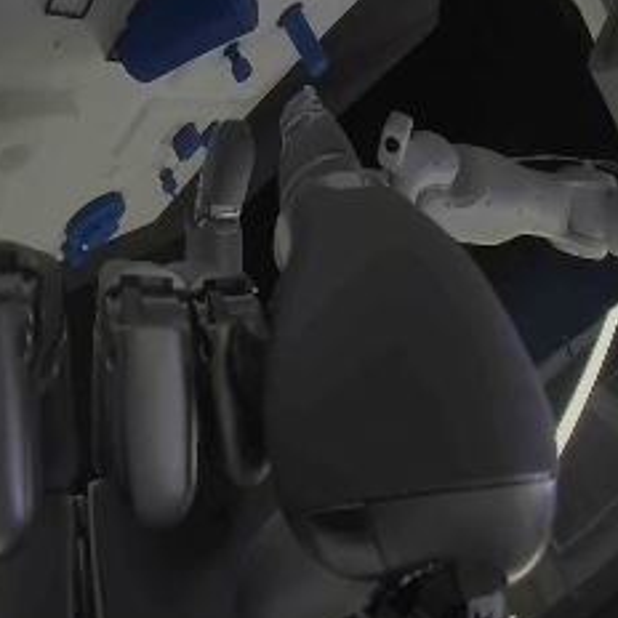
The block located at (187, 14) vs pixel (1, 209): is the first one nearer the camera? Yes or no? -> yes
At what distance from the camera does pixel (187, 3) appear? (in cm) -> 11.0 centimeters.
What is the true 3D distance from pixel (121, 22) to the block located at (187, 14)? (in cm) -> 3.2 centimeters or so.
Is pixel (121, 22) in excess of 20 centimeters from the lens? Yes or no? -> no
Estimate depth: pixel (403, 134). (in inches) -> 14.7 inches, roughly.
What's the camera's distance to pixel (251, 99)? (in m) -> 0.317 meters, roughly.
